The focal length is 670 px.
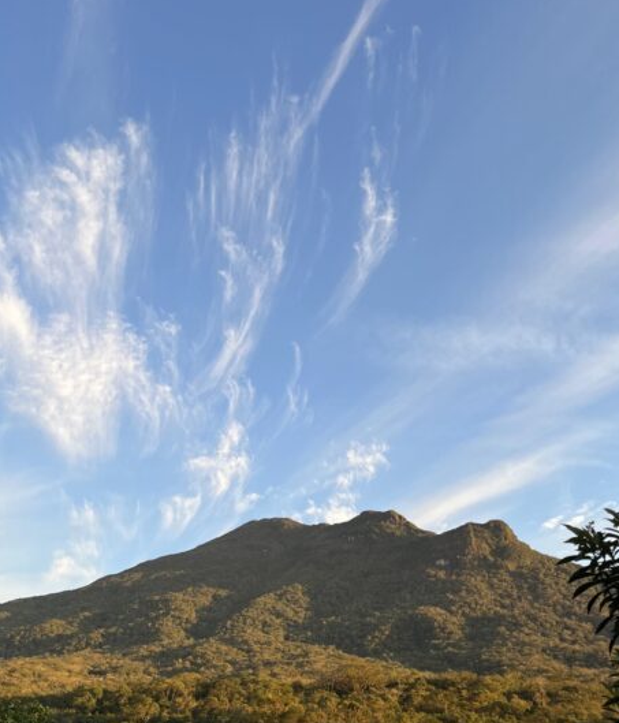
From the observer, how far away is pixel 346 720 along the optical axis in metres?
52.0

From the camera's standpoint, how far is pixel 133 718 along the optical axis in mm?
59585

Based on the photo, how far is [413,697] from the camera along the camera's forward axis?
60.7 metres

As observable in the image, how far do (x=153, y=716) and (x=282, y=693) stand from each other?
37.8ft

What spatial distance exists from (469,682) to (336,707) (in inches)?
621

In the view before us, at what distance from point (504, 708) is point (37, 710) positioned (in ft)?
140

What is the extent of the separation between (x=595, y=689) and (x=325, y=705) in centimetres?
2534

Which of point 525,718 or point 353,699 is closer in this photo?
point 525,718

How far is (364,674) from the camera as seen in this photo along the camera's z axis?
71.1 meters

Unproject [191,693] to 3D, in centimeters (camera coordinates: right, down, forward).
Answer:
(-1152, 3251, 6810)

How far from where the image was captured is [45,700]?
67.3m

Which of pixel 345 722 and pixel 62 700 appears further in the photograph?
pixel 62 700

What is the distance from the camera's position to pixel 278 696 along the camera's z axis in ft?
204

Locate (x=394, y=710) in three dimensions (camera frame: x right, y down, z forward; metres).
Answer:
(6.84, 27.83, 55.36)

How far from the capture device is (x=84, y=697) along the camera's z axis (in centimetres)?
6712

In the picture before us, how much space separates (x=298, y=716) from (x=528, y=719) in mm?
17147

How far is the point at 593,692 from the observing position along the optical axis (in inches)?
2404

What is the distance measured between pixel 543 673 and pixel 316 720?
41848 millimetres

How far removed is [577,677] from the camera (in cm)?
7697

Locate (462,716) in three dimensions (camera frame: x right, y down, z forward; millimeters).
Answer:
(11416, 26285, 51232)
